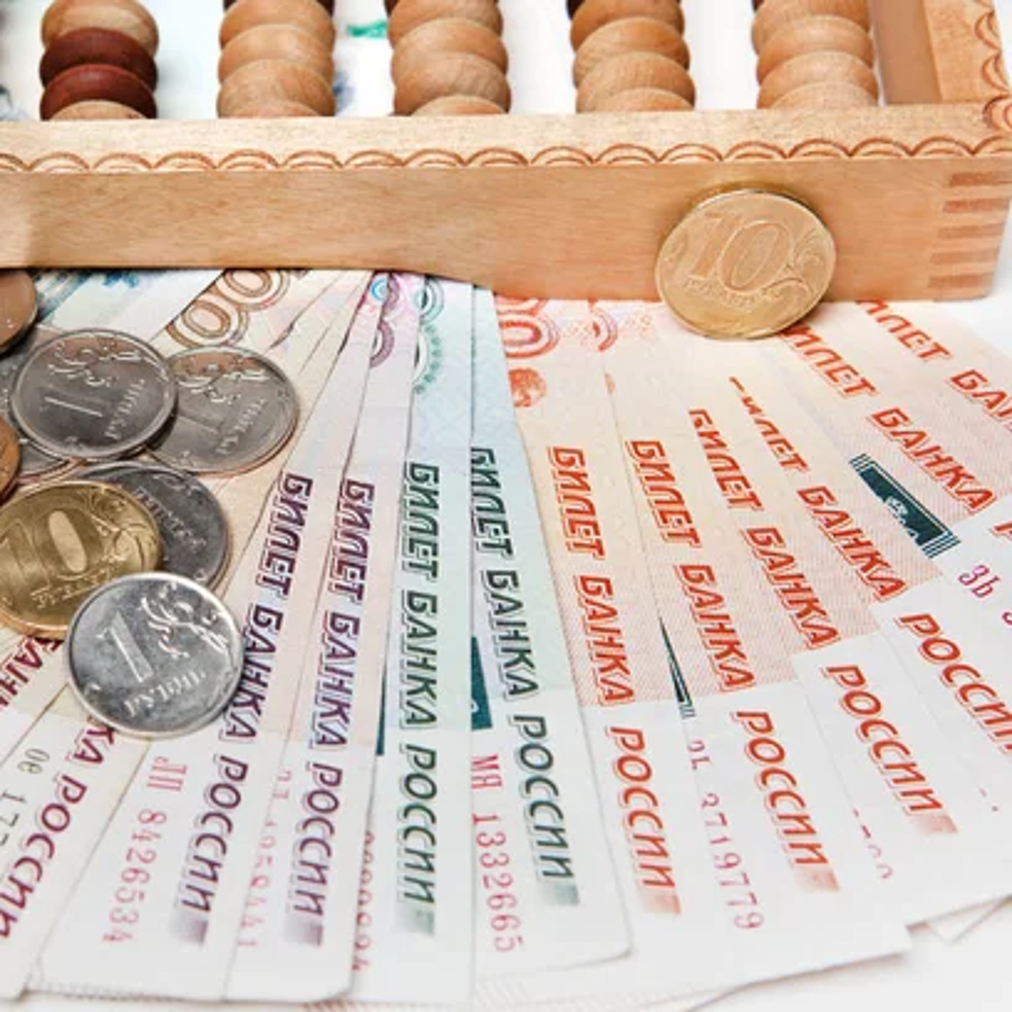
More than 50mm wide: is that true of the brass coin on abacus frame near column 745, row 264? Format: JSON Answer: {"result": false}
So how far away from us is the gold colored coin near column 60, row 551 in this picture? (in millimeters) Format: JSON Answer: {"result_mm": 308}
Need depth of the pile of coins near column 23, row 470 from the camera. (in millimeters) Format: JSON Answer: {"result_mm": 320}
